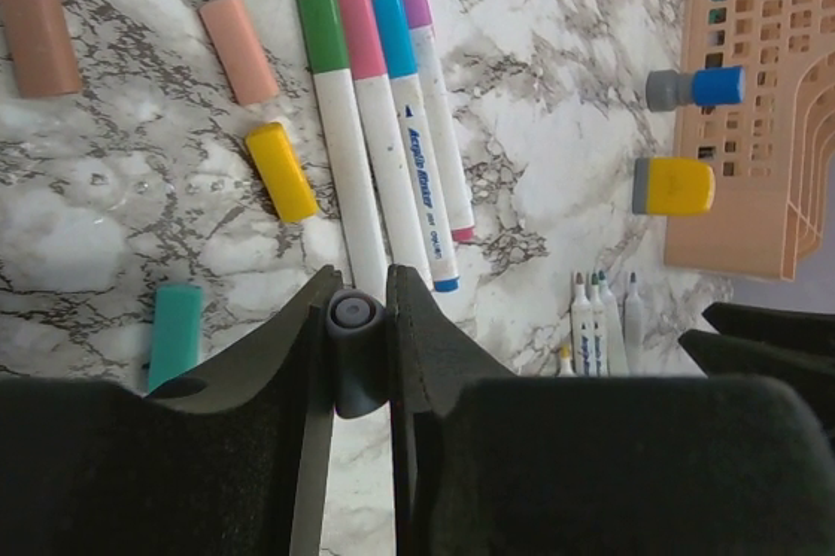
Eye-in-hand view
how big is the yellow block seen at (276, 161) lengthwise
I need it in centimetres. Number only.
3
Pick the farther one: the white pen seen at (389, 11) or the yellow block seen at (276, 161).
white pen
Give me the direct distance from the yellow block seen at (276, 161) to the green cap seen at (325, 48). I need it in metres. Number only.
0.04
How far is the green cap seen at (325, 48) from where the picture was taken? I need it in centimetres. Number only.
19
